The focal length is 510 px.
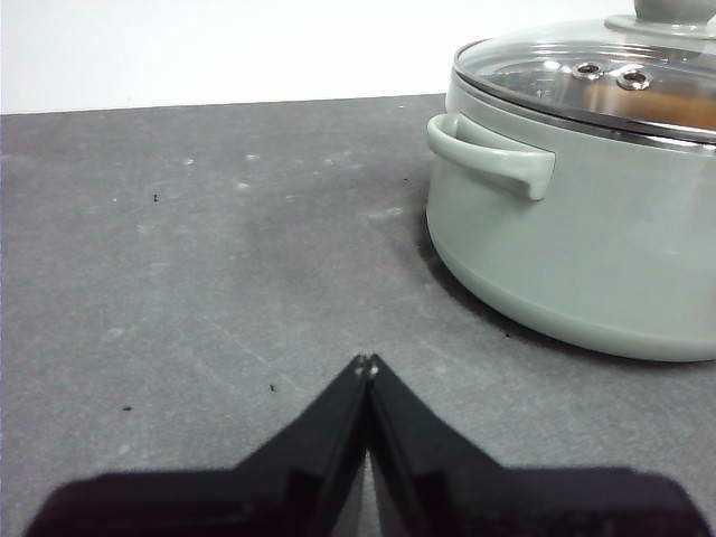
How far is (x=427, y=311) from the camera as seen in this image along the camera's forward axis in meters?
0.328

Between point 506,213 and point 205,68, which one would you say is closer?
point 506,213

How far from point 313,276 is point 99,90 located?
46.9cm

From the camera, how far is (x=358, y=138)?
59.1 centimetres

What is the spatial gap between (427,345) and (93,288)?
220 millimetres

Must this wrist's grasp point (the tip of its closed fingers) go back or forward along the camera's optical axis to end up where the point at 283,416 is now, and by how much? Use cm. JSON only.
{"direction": "forward", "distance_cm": 12.1}

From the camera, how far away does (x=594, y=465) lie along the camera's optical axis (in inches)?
9.33

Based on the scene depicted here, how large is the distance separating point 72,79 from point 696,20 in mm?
649

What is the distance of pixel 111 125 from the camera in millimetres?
593

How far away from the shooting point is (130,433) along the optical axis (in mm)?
243

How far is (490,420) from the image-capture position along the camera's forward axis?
25.7 centimetres

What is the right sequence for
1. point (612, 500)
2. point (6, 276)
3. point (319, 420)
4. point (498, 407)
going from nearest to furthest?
point (612, 500), point (319, 420), point (498, 407), point (6, 276)

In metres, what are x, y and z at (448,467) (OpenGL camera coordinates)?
(0.012, -0.030, -0.077)

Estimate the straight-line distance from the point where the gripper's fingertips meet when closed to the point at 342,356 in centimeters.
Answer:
16.0

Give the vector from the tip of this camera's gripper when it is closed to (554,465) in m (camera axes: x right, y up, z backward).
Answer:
(0.087, -0.064, -0.104)

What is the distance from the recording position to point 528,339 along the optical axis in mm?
309

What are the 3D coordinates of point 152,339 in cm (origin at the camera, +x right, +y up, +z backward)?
(-12.4, -4.1, -29.7)

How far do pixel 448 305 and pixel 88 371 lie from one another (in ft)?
0.699

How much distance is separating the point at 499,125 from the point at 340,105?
476mm

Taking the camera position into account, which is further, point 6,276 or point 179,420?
point 6,276

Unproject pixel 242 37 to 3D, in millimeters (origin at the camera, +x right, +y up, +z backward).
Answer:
(-159, 297, -653)

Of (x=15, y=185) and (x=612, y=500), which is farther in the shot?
(x=15, y=185)

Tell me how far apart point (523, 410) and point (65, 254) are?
325mm

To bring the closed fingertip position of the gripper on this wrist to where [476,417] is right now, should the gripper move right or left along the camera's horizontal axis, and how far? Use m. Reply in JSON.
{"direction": "right", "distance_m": 0.056}

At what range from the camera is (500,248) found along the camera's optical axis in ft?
0.909

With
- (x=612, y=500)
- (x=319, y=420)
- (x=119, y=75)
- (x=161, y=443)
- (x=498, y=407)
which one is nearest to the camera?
(x=612, y=500)

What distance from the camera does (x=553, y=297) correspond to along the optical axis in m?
0.268
